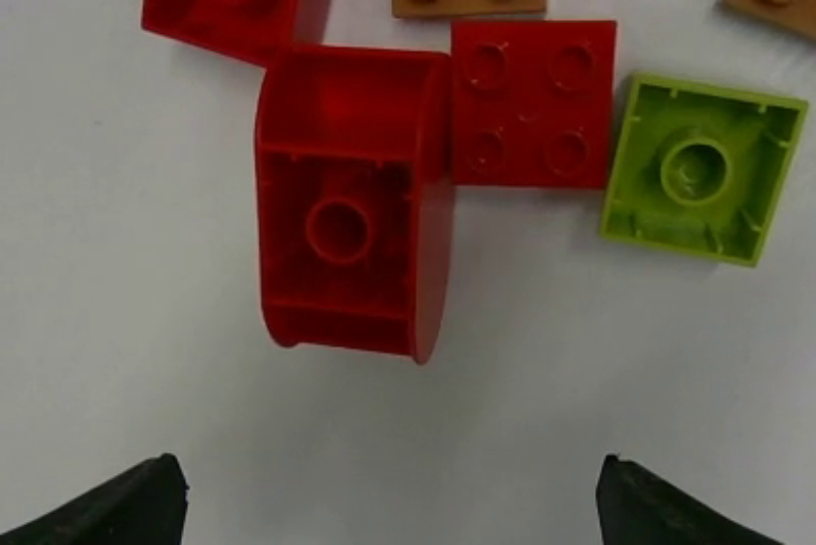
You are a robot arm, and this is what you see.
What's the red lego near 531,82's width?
3.1 cm

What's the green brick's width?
3.1 cm

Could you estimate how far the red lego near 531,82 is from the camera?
15.5 cm

